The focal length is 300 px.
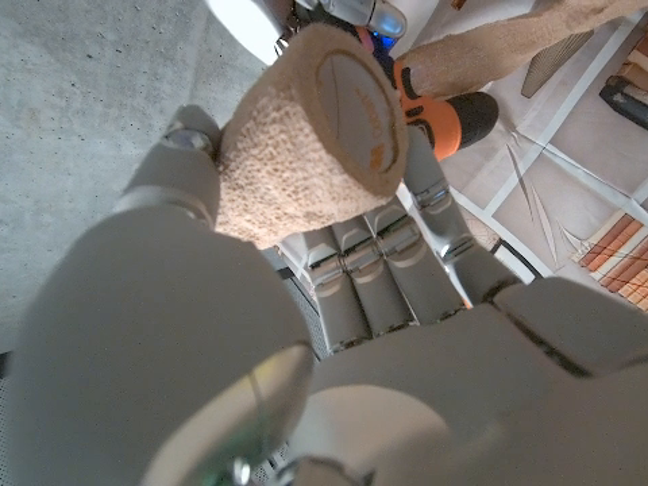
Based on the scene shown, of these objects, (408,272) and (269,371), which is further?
(408,272)

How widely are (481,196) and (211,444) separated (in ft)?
2.135

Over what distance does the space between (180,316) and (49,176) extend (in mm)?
1002

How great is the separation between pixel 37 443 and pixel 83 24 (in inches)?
34.02

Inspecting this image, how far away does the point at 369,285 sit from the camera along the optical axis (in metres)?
0.113

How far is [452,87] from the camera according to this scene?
24.2 cm

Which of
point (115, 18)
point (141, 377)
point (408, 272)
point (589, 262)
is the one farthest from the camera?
point (115, 18)

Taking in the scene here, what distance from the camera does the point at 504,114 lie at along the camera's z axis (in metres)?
0.553

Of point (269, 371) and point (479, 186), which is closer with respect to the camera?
point (269, 371)

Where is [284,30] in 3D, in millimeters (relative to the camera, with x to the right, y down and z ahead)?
(-27, -137, 217)

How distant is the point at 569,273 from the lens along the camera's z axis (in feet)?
1.641

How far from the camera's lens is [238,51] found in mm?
883

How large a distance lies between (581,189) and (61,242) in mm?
1277

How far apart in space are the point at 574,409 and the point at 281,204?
78 millimetres

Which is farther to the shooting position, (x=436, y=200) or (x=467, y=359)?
(x=436, y=200)

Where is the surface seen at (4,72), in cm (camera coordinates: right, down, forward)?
(-59.6, -29.4, 63.6)

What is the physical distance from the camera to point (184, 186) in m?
0.075

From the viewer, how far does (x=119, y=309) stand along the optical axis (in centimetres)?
4.5

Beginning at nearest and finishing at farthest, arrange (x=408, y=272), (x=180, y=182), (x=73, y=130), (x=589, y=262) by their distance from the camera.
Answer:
1. (x=180, y=182)
2. (x=408, y=272)
3. (x=589, y=262)
4. (x=73, y=130)

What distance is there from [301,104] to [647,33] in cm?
65.2

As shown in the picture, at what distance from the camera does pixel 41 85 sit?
0.679 meters

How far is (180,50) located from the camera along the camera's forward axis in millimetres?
792

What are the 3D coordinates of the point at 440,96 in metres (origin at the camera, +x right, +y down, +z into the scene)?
(0.098, -0.112, 0.244)
